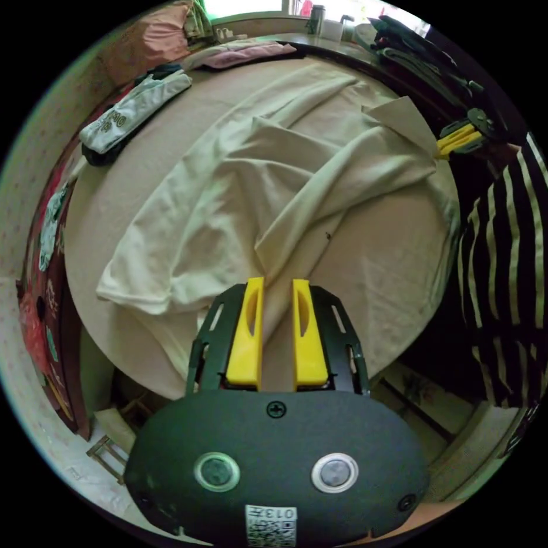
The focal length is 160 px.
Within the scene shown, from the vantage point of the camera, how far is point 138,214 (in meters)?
0.193

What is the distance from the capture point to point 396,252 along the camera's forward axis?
0.187m

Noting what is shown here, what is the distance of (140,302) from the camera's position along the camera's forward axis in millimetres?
183

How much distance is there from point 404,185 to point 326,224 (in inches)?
6.62

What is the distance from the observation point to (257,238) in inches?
7.20

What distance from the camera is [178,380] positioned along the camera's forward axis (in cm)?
18.1

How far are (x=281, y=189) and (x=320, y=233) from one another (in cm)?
7.0

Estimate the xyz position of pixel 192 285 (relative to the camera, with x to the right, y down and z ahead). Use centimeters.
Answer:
(-9.5, 1.3, 17.8)

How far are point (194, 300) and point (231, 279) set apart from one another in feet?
0.163

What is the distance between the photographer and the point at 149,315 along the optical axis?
184mm

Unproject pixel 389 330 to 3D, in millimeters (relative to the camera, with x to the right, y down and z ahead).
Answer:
(157, 76, 181)

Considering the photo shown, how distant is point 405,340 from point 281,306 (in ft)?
0.636

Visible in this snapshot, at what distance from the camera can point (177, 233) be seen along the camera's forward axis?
0.190 metres

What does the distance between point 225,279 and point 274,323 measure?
73mm

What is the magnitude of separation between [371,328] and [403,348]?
0.246 feet

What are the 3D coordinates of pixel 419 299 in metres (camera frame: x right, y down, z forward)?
(0.215, 0.036, 0.183)

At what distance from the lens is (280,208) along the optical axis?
0.179m

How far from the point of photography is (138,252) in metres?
0.183
